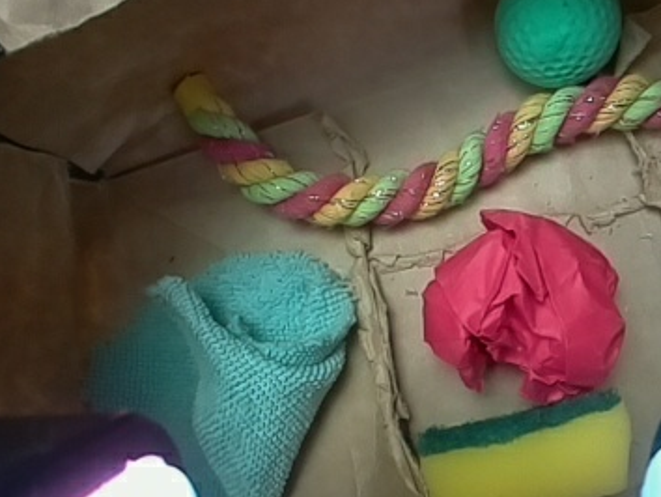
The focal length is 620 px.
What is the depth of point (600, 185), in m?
0.213
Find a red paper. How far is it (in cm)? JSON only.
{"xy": [523, 298], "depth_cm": 16.9}
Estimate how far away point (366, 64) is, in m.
0.217
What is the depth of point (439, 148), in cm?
21.7
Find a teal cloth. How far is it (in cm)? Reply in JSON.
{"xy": [232, 354], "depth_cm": 19.0}
